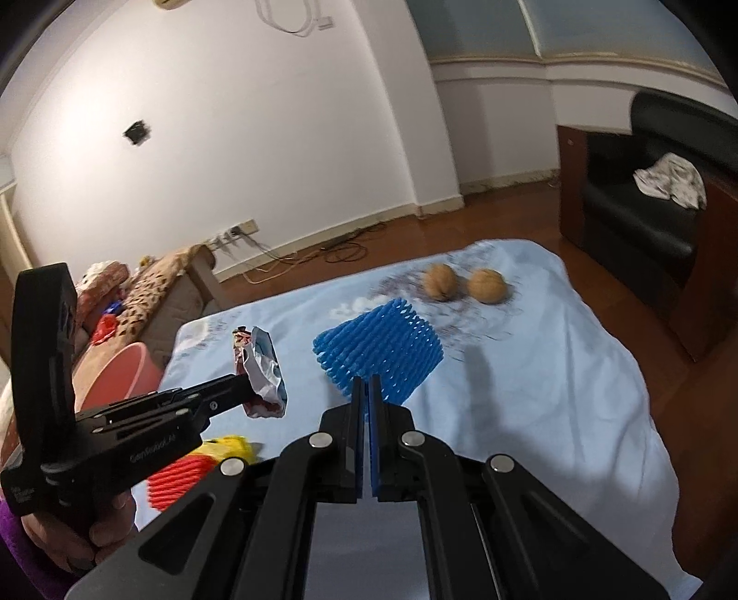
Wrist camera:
Query: What's the z-distance of the yellow wrapper @ [231, 448] from the camera?
Result: 19.9 cm
Query: What's the z-distance of the sofa @ [152, 286] from the camera?
Result: 69.5 cm
Query: What's the z-distance of the spot at [160, 202] from the camera?
Result: 142.4 cm
Query: What's the z-distance of the spot at [405, 483] from the camera?
Result: 6.6 cm
